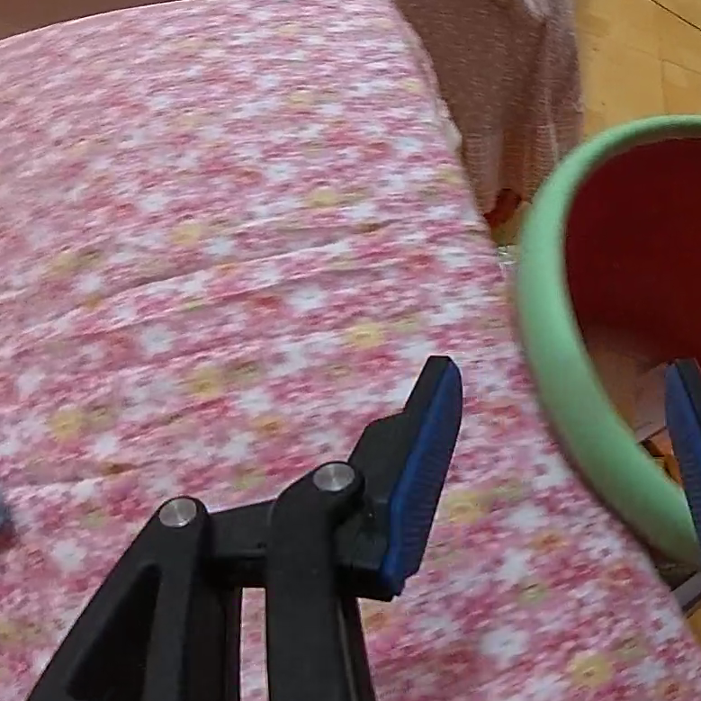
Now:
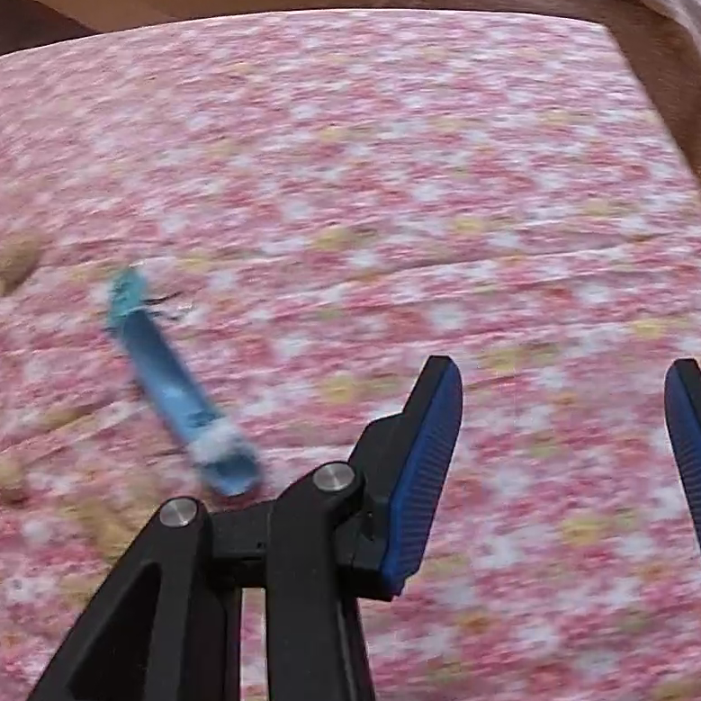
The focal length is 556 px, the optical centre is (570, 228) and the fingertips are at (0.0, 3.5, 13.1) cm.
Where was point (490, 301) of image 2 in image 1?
[197, 317]
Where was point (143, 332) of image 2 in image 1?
out of view
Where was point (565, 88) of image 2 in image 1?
[320, 64]
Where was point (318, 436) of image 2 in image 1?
[49, 474]
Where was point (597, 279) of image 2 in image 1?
[307, 282]
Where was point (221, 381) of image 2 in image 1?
out of view
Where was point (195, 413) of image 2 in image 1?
out of view
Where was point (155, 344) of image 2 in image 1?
out of view
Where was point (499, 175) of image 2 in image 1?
[227, 172]
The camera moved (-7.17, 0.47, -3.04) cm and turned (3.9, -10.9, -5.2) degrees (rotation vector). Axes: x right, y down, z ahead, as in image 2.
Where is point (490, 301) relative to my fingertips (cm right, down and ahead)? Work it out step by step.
Match in image 1: (197, 317)
Lens distortion: too large to triangulate
Depth by eye ≈ 21.5 cm
Right of the camera = (x - centre x) * depth / focal length = (490 - 570) * 21.5 / 556 = -3.1 cm
Down from the camera = (y - centre y) * depth / focal length = (301 - 228) * 21.5 / 556 = 2.8 cm
From the fingertips = (right, down, depth) - fingertips = (-3.1, 2.8, 21.5) - (0.0, 3.5, 13.1) = (-3.1, -0.7, 8.4) cm
Between the fingers? no
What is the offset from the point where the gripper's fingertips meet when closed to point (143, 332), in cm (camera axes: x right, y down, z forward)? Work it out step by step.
Match in image 1: out of view, so can't triangulate
Depth by eye ≈ 14.9 cm
Right of the camera ≈ -14.9 cm
Down from the camera ≈ 3.6 cm
From the fingertips = (right, down, depth) - fingertips = (-14.9, 3.6, 14.9) - (0.0, 3.5, 13.1) = (-14.9, 0.1, 1.8) cm
Between the fingers? no
